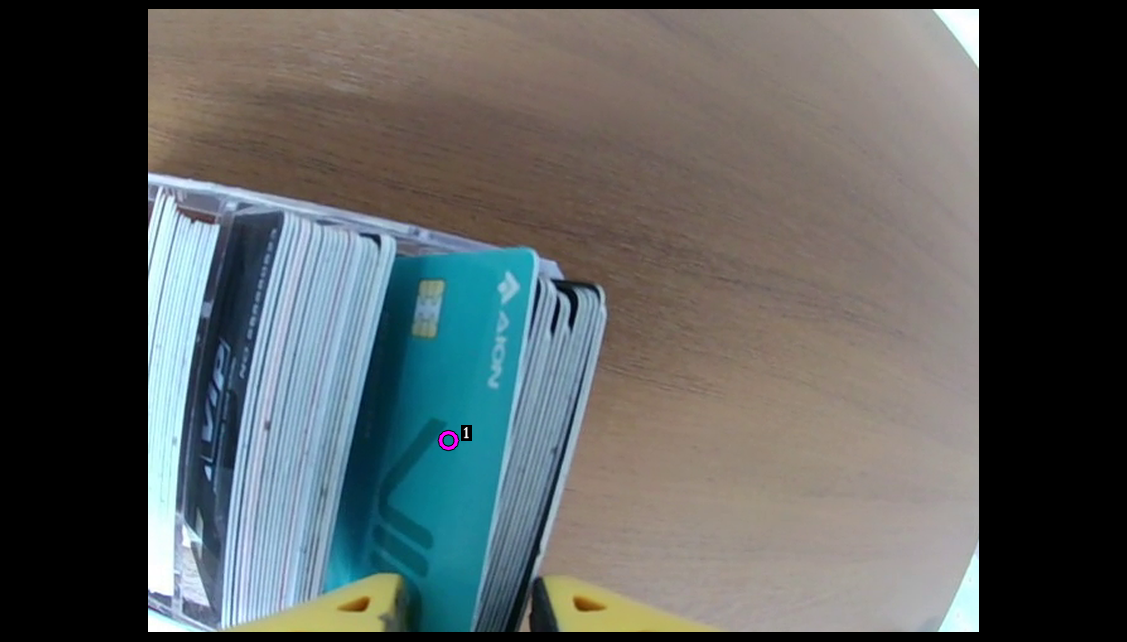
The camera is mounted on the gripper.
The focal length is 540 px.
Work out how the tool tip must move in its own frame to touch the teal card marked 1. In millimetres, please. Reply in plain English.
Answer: Shift 10 millimetres left, 26 millimetres up and 11 millimetres forward.
